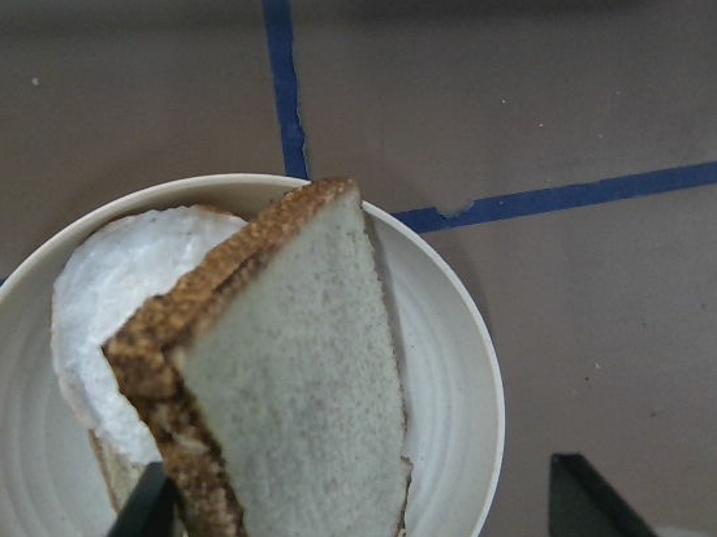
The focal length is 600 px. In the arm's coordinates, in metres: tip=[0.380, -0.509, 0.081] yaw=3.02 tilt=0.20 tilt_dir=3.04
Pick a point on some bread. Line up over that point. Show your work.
Bread: at (286, 395)
Going straight down, the gripper lands at: (342, 441)
Error right in the picture ≈ -0.020 m
Error up in the picture ≈ 0.024 m
Picture right, in the arm's axes = (cos(yaw), sin(yaw)) = (cos(3.02), sin(3.02)) = (-0.993, 0.121)
Picture up, in the arm's axes = (-sin(yaw), cos(yaw)) = (-0.121, -0.993)
Move = error right × picture right + error up × picture up = -0.020 × (-0.993, 0.121) + 0.024 × (-0.121, -0.993) = (0.017, -0.026) m
Goal = tip + move = (0.380, -0.509) + (0.017, -0.026) = (0.397, -0.535) m
Distance to move = √(0.017² + (-0.026)²) = 0.031 m
Lined up before moving (within 0.02 m)? 0.031 ≥ 0.02, so no
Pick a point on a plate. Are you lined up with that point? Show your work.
Plate: at (452, 356)
Going straight down, the gripper lands at: (342, 441)
Error right in the picture ≈ 0.055 m
Error up in the picture ≈ 0.010 m
Picture right, in the arm's axes = (cos(yaw), sin(yaw)) = (cos(3.02), sin(3.02)) = (-0.993, 0.121)
Picture up, in the arm's axes = (-sin(yaw), cos(yaw)) = (-0.121, -0.993)
Move = error right × picture right + error up × picture up = 0.055 × (-0.993, 0.121) + 0.010 × (-0.121, -0.993) = (-0.056, -0.003) m
Goal = tip + move = (0.380, -0.509) + (-0.056, -0.003) = (0.324, -0.512) m
Distance to move = √((-0.056)² + (-0.003)²) = 0.056 m
Lined up (within 0.02 m)? 0.056 ≥ 0.02, so no
